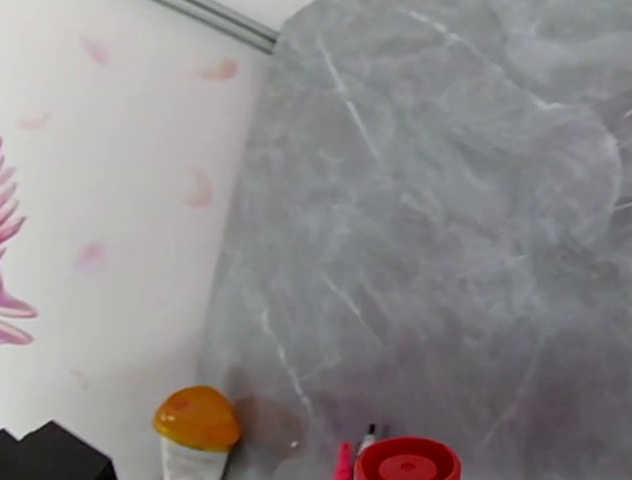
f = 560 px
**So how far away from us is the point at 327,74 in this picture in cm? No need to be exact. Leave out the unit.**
65

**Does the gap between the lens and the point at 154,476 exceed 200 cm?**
no

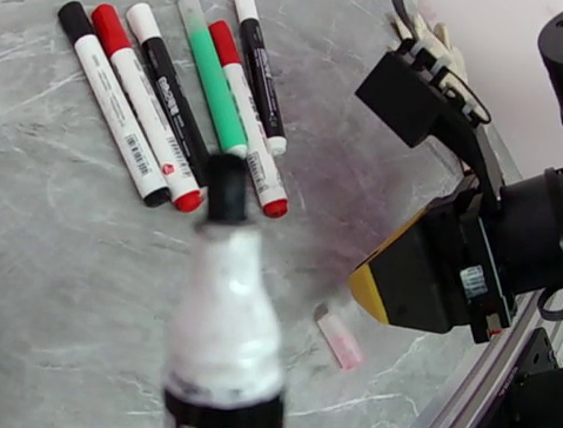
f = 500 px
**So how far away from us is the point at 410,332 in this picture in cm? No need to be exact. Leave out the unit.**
34

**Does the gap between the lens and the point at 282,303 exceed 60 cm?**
no

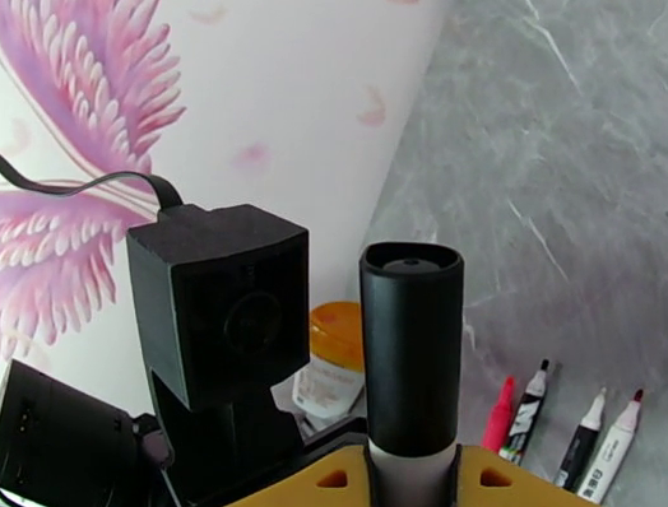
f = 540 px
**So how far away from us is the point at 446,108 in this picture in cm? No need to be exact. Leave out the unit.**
62

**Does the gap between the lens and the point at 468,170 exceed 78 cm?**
no

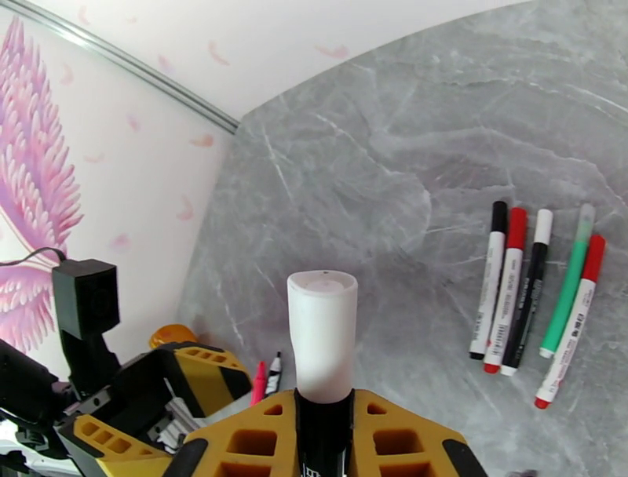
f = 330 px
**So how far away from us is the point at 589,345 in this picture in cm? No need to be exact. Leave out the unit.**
18

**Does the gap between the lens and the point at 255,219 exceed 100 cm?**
no

